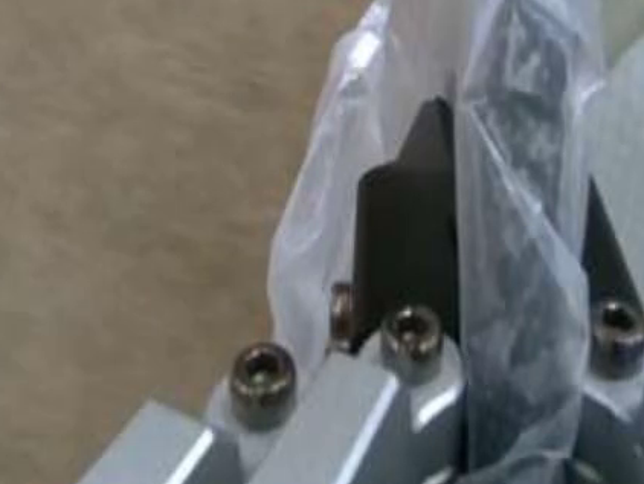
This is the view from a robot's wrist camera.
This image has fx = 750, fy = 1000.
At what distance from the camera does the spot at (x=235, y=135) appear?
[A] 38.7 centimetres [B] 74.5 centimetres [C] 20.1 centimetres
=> A
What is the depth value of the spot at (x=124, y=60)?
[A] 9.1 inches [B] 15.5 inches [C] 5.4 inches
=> B
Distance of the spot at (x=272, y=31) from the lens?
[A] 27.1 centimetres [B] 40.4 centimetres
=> B
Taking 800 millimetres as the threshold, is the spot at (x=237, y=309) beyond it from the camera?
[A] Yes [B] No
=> B
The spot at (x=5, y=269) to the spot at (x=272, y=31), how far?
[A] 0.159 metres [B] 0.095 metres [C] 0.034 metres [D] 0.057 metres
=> A
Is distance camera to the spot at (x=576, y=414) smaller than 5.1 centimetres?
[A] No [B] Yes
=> A
